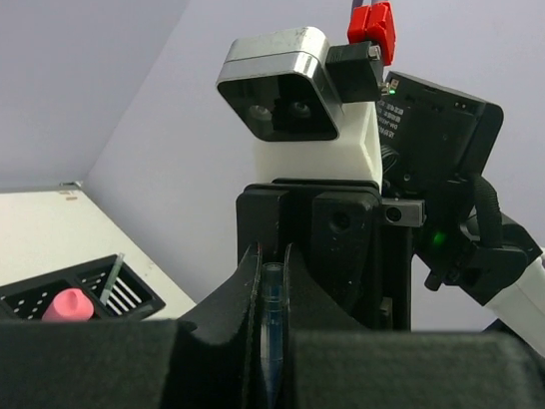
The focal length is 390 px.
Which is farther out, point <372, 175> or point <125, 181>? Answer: point <125, 181>
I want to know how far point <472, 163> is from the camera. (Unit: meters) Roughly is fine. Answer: about 0.21 metres
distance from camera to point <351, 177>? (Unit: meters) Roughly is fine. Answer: about 0.16 metres
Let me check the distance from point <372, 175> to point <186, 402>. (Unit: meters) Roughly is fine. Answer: about 0.12 metres
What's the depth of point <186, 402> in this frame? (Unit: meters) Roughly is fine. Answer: about 0.05 metres
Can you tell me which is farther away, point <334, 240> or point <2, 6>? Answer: point <2, 6>
